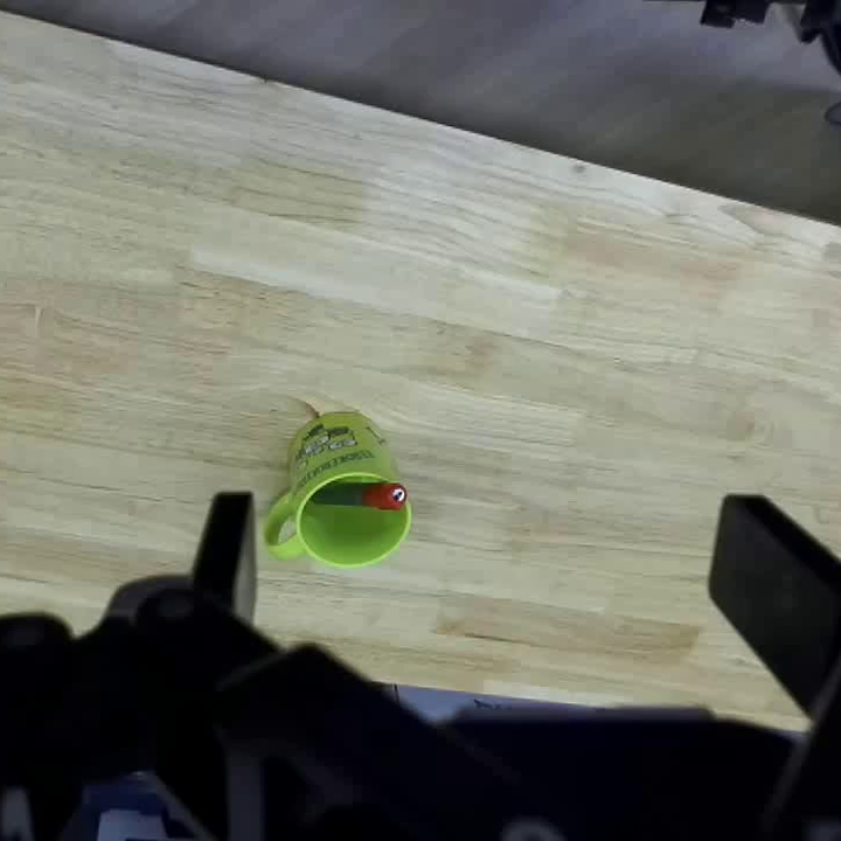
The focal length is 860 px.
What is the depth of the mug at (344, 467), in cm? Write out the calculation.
True size ≈ 12.1 cm
Edge pixels: (332, 564), (352, 412)
Size in the image = √((352 − 332)² + (564 − 412)²) = 153 px
Distance from the camera = focal length × true size / size in the image = 860 × 12.1 / 153 = 68.0 cm
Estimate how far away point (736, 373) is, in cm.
70.8
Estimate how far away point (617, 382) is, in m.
0.703
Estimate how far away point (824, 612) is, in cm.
12.6
